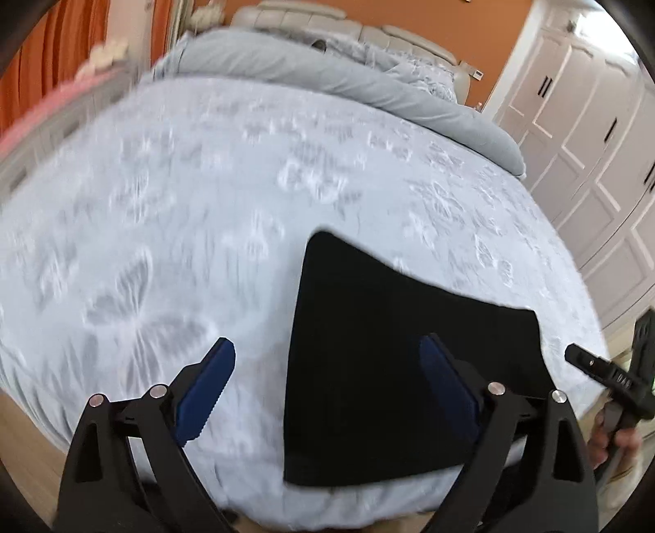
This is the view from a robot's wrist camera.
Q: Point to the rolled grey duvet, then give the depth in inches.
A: column 327, row 78, 29.9 inches
